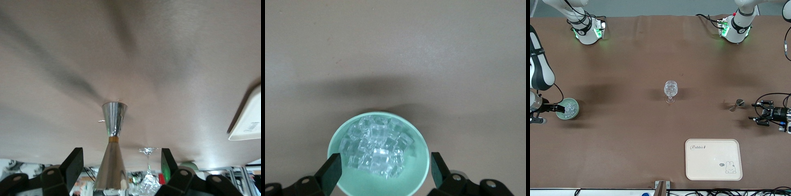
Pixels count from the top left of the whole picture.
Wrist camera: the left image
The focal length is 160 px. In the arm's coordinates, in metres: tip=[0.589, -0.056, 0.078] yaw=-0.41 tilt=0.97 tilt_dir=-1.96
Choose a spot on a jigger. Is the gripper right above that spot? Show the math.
Jigger: at (113, 150)
Spot straight below the gripper: (120, 90)
Offset right in the image ≈ -0.013 m
Offset up in the image ≈ -0.042 m
Image right, in the arm's axes = (cos(yaw), sin(yaw)) = (cos(-0.41), sin(-0.41)) = (0.917, -0.399)
Image up, in the arm's axes = (-sin(yaw), cos(yaw)) = (0.399, 0.917)
Move = offset right · image right + offset up · image up = -0.013 · (0.917, -0.399) + (-0.042) · (0.399, 0.917) = (-0.029, -0.033) m
New position = tip + move = (0.589, -0.056) + (-0.029, -0.033) = (0.560, -0.089) m
Length of the move = √((-0.029)² + (-0.033)²) = 0.044 m
Lined up (within 0.02 m)? 0.044 ≥ 0.02, so no
